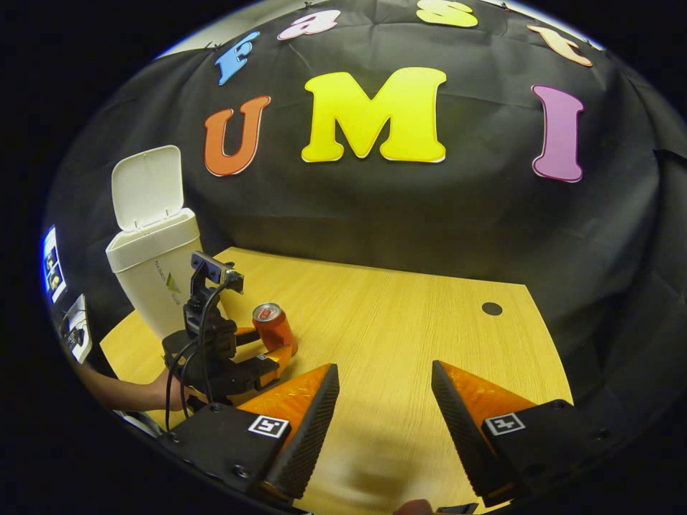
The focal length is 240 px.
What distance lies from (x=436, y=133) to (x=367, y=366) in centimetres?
55.3

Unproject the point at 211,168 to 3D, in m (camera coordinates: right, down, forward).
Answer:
(-0.465, -0.337, 0.640)

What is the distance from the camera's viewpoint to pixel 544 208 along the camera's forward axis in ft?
1.257

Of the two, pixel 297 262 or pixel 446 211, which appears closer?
pixel 446 211

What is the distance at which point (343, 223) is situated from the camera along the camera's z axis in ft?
2.007

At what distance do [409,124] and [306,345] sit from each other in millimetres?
571

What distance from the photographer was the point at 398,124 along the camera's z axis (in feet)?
1.384

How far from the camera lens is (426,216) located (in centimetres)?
52.0

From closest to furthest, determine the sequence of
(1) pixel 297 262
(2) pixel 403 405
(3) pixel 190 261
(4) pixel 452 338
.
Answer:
(2) pixel 403 405 → (3) pixel 190 261 → (4) pixel 452 338 → (1) pixel 297 262

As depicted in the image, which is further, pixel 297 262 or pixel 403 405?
pixel 297 262

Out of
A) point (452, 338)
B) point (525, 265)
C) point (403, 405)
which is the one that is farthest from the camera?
point (525, 265)

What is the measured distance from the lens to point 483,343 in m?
0.376

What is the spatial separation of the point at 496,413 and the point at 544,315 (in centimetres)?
76.4

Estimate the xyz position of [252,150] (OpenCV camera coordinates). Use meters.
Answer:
(-0.284, -0.351, 0.576)

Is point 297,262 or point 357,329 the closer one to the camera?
point 357,329

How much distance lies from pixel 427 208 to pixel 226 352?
511 mm

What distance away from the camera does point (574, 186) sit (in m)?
0.311

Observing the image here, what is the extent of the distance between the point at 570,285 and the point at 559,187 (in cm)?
36.3

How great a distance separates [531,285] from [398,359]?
1.595ft

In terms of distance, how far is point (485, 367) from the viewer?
31.9cm

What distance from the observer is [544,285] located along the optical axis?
1.588ft

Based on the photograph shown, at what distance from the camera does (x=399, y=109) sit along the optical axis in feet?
1.324

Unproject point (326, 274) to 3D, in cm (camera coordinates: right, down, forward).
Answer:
(-5.0, 5.6, 67.9)
